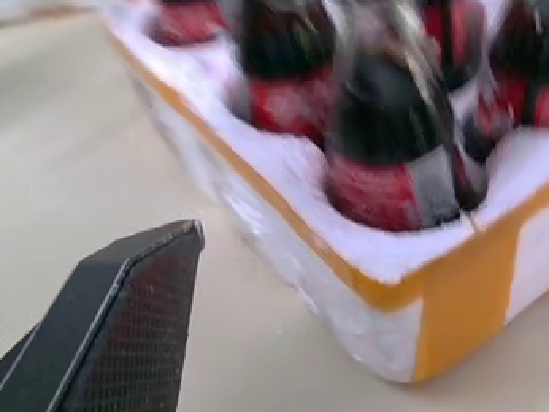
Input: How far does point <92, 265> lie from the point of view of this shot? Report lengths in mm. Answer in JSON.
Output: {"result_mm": 79}
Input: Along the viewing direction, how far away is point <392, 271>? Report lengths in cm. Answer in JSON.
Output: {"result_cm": 20.8}
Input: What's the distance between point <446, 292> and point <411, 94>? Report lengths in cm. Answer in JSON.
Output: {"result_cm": 7.6}
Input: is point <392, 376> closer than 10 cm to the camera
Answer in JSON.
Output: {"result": false}
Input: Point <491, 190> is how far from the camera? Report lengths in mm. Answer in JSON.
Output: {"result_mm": 226}
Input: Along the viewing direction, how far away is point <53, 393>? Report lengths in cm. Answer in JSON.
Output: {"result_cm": 6.0}
